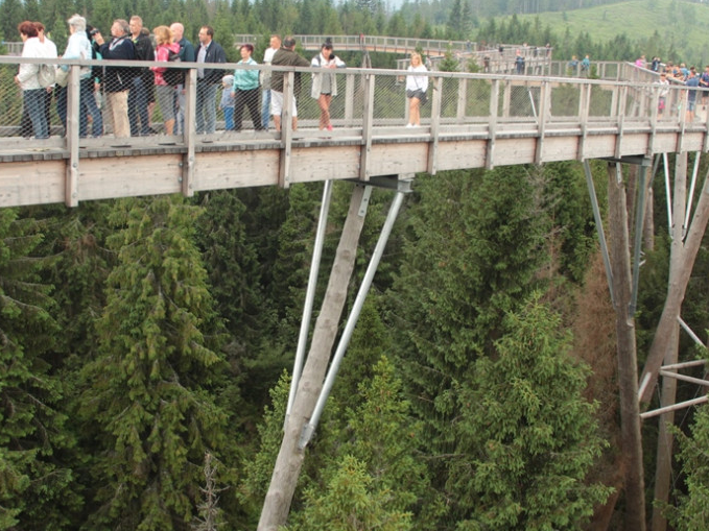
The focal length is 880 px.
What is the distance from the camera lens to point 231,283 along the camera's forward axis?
110 feet

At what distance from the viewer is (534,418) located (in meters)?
13.6

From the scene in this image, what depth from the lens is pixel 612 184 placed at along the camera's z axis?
1658 cm

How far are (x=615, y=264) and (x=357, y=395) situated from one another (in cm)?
589

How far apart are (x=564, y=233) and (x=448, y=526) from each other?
1211 cm

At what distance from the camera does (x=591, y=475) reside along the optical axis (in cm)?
2165

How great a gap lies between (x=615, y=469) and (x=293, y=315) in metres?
14.1

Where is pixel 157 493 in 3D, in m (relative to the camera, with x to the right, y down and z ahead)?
(-5.09, 5.88, 22.68)

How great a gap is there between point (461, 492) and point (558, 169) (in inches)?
506

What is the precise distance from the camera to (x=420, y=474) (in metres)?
15.5

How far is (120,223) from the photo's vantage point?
25513 millimetres

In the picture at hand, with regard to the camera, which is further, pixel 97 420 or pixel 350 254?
pixel 97 420

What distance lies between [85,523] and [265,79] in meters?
17.6

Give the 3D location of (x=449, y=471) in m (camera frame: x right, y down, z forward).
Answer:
(1.57, 3.41, 14.77)

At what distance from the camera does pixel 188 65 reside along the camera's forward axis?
26.0ft

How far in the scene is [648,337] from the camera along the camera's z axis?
2836 cm

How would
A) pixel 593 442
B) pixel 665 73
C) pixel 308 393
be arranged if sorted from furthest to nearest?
1. pixel 665 73
2. pixel 593 442
3. pixel 308 393

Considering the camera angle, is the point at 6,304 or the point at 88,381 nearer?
the point at 6,304

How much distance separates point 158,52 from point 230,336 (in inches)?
684

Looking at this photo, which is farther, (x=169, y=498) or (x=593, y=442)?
(x=169, y=498)

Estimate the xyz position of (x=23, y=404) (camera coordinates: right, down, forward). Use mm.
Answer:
(-8261, 3464, 21799)

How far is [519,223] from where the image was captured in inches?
703

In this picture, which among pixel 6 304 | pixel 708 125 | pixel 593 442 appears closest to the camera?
pixel 593 442
